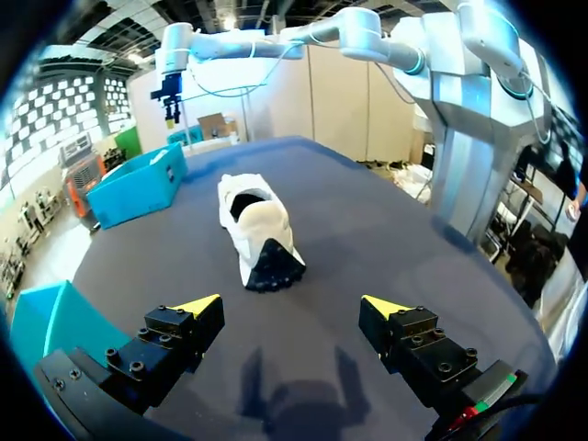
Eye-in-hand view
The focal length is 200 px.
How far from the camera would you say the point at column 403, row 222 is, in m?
0.361
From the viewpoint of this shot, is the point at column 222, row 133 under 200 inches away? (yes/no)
yes
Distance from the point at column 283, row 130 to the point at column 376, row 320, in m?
2.392
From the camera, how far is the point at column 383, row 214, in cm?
38.8
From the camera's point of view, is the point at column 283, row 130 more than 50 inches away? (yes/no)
yes
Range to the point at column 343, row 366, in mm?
167
